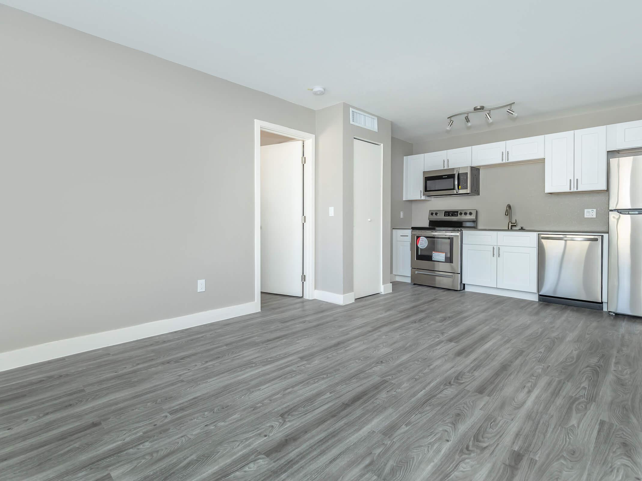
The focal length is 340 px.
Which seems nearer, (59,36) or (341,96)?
(59,36)

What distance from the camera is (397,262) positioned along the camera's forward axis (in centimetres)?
586

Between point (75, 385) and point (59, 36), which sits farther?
point (59, 36)

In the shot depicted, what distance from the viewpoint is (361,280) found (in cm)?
458

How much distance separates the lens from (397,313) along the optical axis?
3800 millimetres

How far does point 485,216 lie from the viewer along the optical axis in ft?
17.8

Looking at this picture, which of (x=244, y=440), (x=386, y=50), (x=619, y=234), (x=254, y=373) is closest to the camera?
(x=244, y=440)

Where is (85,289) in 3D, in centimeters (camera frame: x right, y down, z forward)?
(-183, 38, 274)

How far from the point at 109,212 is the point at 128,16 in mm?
1455

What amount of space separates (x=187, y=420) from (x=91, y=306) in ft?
5.07

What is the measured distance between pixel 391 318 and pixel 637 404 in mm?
2018

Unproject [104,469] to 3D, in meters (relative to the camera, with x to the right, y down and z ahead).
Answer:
(-0.88, 0.94, 1.43)

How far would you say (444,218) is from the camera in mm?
5825

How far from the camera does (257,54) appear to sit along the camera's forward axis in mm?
3004

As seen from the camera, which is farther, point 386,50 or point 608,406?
point 386,50

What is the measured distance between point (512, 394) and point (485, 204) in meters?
4.02

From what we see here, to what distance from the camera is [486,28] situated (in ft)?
8.35

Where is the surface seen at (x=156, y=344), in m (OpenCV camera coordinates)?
(-1.37, 0.86, 2.90)

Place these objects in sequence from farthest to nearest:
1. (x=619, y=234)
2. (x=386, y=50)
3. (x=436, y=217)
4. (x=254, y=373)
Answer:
(x=436, y=217) > (x=619, y=234) > (x=386, y=50) > (x=254, y=373)

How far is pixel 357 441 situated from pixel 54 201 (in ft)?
8.70

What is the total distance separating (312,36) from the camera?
2705 millimetres

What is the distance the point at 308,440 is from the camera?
161cm

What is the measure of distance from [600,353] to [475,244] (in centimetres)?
245
